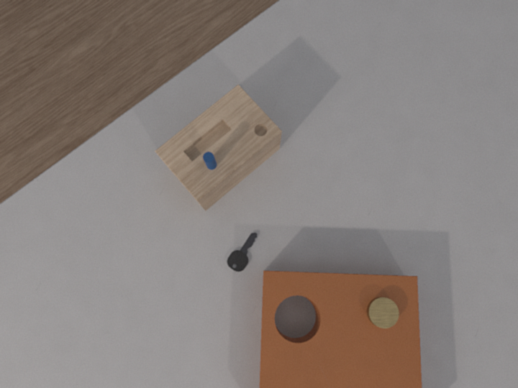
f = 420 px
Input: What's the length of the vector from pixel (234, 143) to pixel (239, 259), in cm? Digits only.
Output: 11.7
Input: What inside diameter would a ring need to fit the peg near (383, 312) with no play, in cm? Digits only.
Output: 2.6
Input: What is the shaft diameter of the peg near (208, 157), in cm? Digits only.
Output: 1.0
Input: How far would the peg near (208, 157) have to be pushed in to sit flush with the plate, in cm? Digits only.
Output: 2.5
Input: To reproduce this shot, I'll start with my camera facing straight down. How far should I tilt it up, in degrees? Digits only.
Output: 12
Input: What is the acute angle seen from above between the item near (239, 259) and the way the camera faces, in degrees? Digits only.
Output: 35
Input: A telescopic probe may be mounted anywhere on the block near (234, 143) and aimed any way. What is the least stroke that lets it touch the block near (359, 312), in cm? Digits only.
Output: 8.5
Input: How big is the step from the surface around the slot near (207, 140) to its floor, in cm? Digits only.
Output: 0.6
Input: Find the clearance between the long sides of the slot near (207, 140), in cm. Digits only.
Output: 1.3
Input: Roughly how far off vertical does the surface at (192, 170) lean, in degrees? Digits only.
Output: 90
